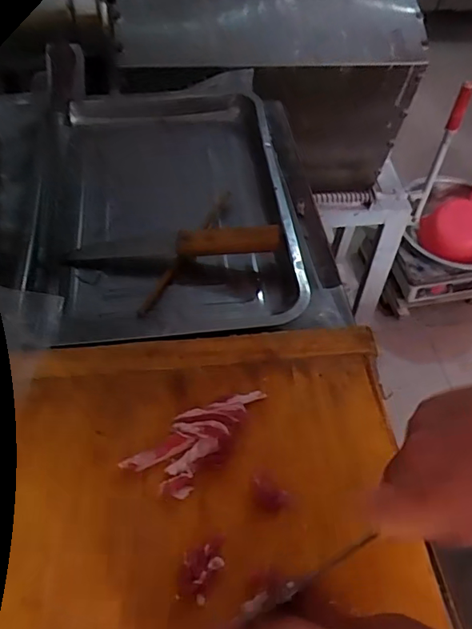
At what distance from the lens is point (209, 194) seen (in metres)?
0.615

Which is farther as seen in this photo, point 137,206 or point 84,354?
point 137,206

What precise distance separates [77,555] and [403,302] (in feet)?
4.469

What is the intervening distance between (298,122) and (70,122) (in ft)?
1.552

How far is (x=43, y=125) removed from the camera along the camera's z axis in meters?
0.621

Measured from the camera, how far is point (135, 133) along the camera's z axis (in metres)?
0.672

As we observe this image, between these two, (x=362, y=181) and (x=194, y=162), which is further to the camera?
(x=362, y=181)

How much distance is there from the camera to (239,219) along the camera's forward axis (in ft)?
2.001

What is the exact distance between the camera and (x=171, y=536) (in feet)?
1.181

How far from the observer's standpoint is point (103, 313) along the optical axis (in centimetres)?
51.5

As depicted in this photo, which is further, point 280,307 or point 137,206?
point 137,206

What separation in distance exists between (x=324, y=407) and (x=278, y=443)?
50 mm

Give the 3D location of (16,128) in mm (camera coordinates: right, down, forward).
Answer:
(-279, -236, 640)

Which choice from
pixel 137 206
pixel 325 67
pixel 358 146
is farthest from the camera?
pixel 358 146

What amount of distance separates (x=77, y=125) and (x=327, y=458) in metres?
0.522

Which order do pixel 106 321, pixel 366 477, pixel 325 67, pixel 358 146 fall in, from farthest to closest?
pixel 358 146, pixel 325 67, pixel 106 321, pixel 366 477

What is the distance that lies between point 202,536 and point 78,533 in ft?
0.285

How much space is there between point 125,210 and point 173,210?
57 mm

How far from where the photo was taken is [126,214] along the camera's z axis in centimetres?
59.9

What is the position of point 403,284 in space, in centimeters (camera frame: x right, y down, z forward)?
(49.2, -8.8, 147.9)

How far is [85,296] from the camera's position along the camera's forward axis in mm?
525

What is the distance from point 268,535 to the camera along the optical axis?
36.0cm

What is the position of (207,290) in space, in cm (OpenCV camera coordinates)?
(-3.0, -2.6, 53.8)
